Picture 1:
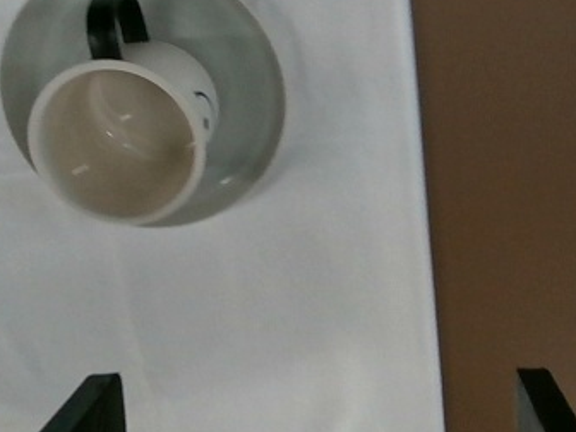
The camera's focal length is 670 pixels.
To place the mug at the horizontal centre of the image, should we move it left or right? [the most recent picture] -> right
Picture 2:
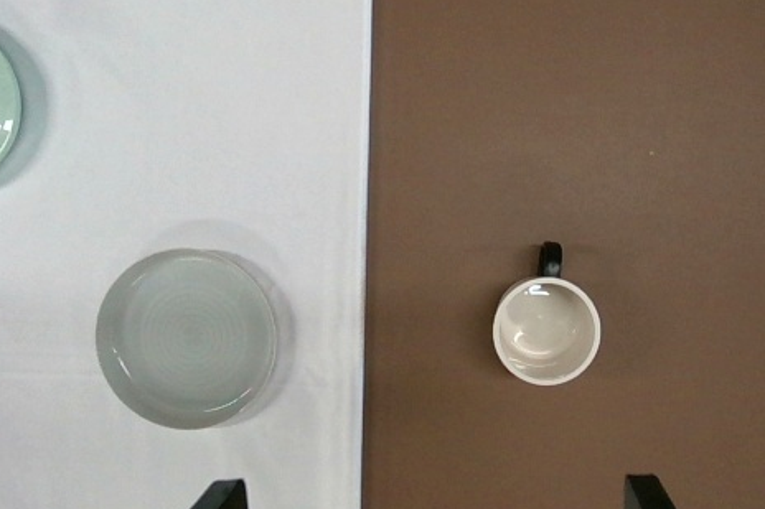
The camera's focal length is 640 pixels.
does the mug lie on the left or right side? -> right
